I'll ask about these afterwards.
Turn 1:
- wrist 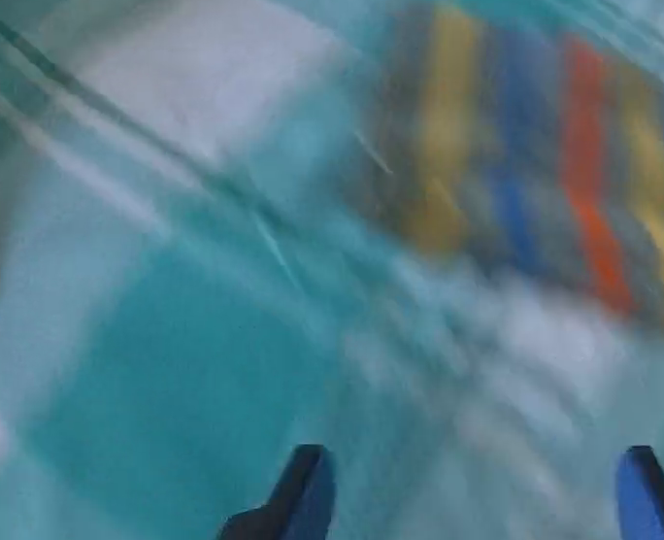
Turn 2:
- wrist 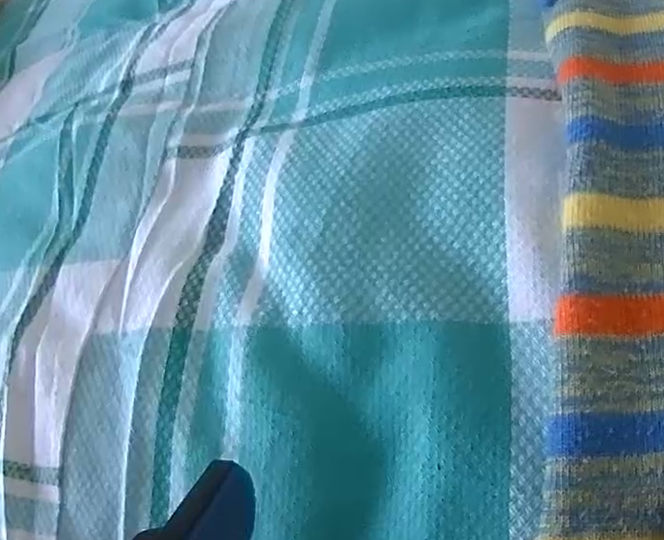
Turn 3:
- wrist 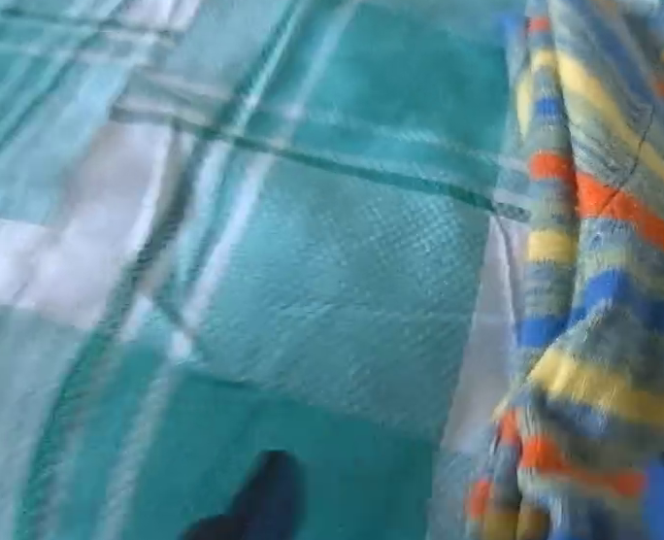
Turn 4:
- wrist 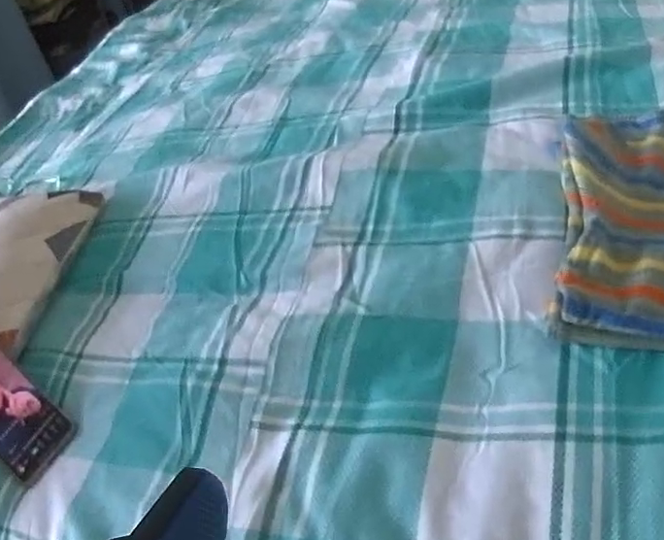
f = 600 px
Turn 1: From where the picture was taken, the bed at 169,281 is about 166 mm away.
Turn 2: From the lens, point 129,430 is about 165 mm away.
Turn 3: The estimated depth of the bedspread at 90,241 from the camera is 167 mm.
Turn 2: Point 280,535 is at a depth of 138 mm.
